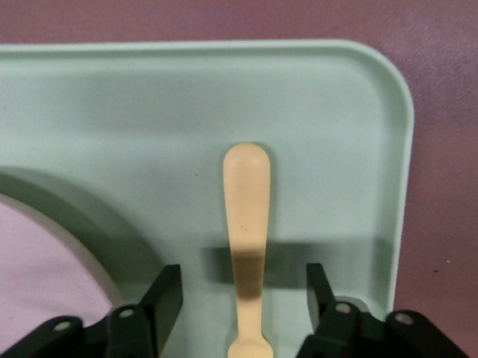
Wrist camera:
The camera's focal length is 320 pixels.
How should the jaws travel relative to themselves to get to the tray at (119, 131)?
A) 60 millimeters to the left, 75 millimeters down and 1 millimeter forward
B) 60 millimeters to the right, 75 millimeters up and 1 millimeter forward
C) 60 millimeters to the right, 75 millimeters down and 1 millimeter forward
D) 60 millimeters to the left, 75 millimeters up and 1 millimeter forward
D) 60 millimeters to the left, 75 millimeters up and 1 millimeter forward
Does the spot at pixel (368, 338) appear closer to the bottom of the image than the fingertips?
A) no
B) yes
B) yes
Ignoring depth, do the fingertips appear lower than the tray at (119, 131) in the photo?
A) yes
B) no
A) yes
